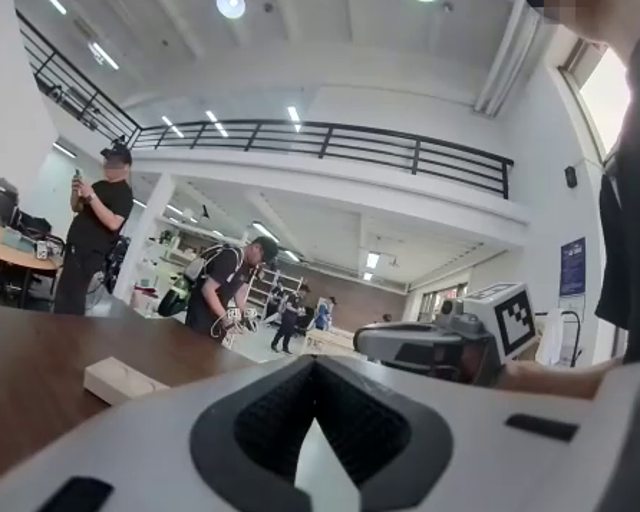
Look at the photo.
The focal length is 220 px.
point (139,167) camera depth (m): 3.29
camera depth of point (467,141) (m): 2.57
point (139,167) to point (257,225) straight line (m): 2.72
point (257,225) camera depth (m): 4.28
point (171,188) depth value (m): 3.16
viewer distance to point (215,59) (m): 3.71
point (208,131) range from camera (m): 3.43
